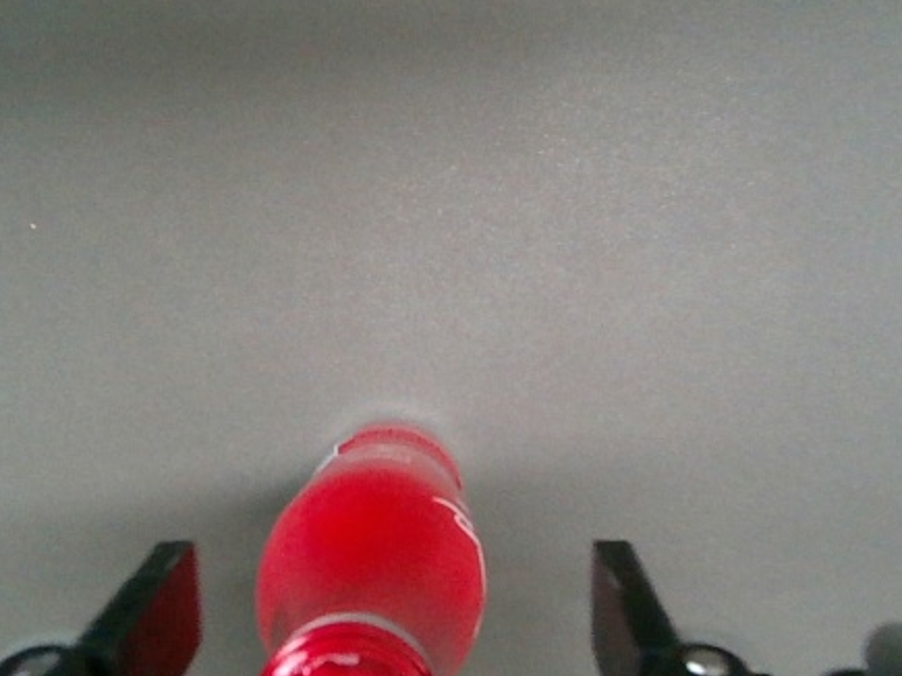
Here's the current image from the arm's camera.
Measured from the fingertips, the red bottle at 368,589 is 0.7 in away.
